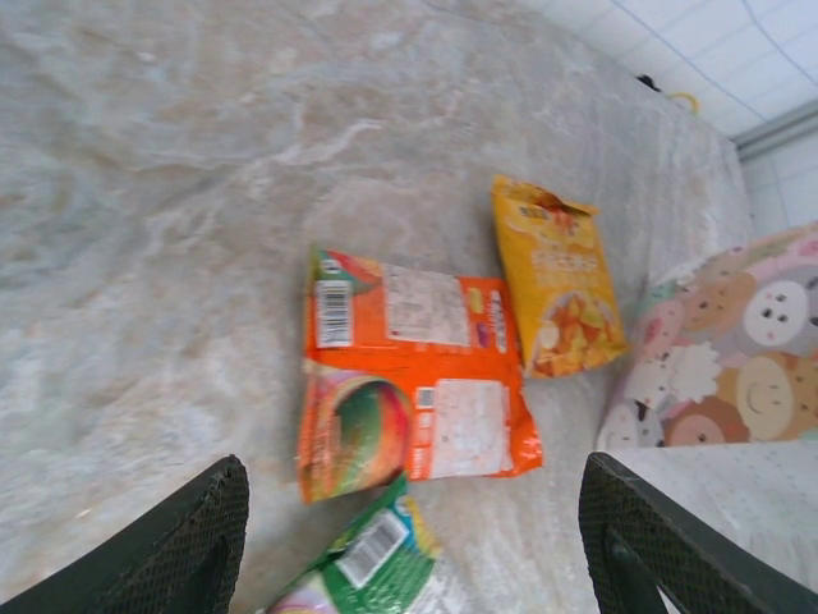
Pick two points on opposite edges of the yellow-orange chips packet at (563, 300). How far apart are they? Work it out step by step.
Physical size ~ 14.5 cm
Edge pixels: (541, 188), (578, 371)
Apparent size = sqrt((578 - 541)**2 + (371 - 188)**2) = 187 px
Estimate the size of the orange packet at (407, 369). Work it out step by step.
Physical size ~ 12.1 cm
Edge pixels: (394, 266), (422, 478)
Apparent size = sqrt((422 - 394)**2 + (478 - 266)**2) = 214 px
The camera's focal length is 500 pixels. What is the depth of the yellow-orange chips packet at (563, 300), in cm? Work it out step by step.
Distance from the camera = focal length * physical size / apparent size = 500 * 14.5 / 187 = 38.8 cm
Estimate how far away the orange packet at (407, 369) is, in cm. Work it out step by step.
Distance from the camera = focal length * physical size / apparent size = 500 * 12.1 / 214 = 28.3 cm
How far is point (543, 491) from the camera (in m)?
0.355
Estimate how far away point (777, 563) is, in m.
0.520
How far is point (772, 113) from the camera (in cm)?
70.7
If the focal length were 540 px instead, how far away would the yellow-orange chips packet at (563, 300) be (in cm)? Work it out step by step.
Distance from the camera = focal length * physical size / apparent size = 540 * 14.5 / 187 = 41.9 cm
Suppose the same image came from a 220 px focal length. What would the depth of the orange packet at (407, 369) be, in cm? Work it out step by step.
Distance from the camera = focal length * physical size / apparent size = 220 * 12.1 / 214 = 12.4 cm
